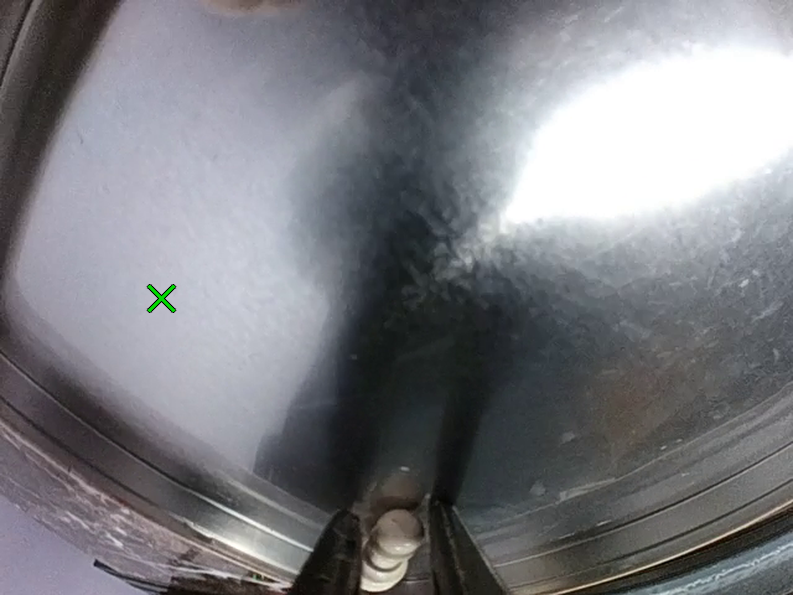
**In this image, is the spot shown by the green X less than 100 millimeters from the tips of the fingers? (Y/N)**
Y

